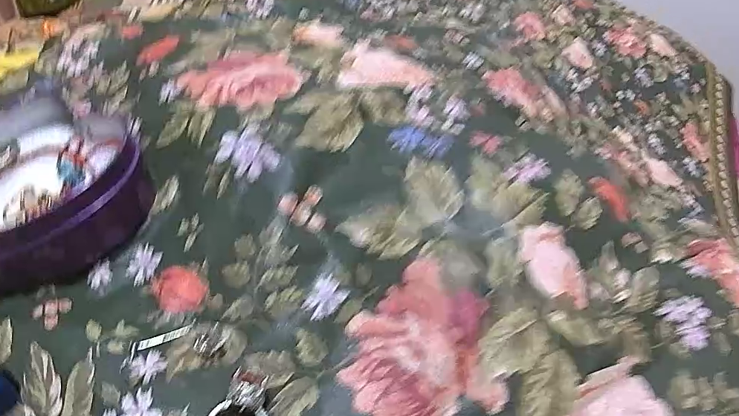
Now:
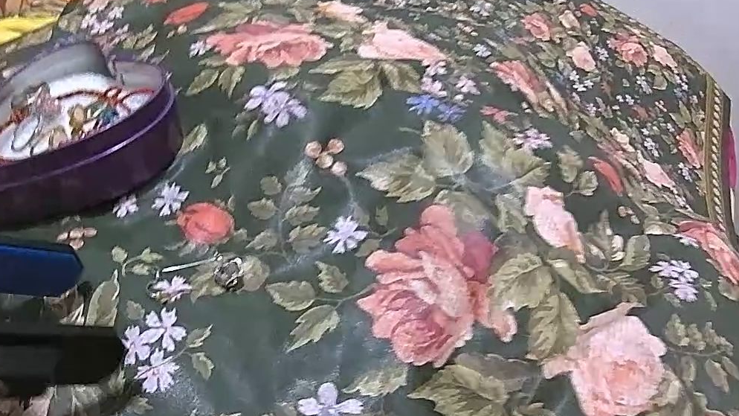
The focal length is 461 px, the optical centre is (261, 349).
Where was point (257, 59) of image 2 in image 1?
[229, 99]
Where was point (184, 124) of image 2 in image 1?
[156, 177]
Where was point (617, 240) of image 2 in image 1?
[622, 275]
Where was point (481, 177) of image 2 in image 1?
[470, 221]
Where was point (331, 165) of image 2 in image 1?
[307, 220]
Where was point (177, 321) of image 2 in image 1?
[153, 403]
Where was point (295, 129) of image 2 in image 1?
[268, 182]
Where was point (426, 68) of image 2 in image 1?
[411, 93]
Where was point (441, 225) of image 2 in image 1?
[426, 282]
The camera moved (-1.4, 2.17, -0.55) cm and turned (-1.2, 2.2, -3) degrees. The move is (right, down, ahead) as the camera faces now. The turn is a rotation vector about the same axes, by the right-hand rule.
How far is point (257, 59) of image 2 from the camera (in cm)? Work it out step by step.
Match in image 1: (229, 99)
Lens distortion: too large to triangulate
Estimated depth ≈ 19.0 cm
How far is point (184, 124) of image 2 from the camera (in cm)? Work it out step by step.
Match in image 1: (156, 177)
Lens distortion: too large to triangulate
Estimated depth ≈ 18.9 cm
